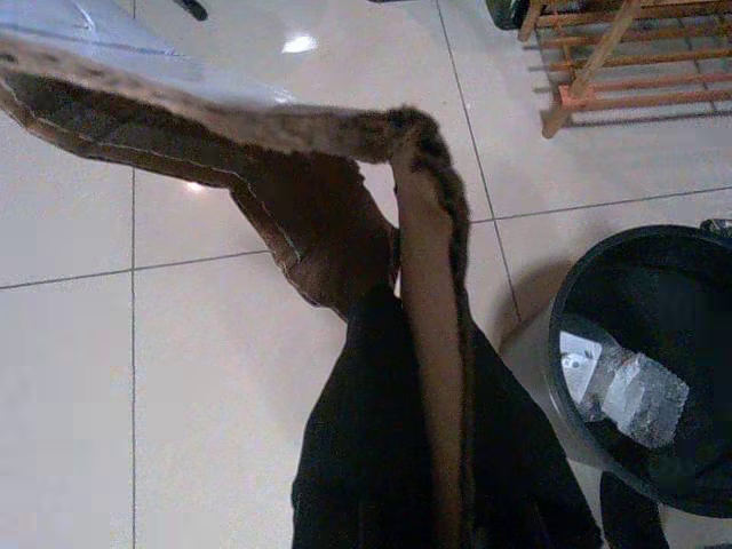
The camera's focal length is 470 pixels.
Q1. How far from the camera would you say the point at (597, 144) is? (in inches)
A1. The point at (597, 144) sits about 29.0 inches away.

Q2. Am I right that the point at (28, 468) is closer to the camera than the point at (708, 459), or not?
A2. No.

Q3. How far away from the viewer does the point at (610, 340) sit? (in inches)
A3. Estimated at 24.4 inches.

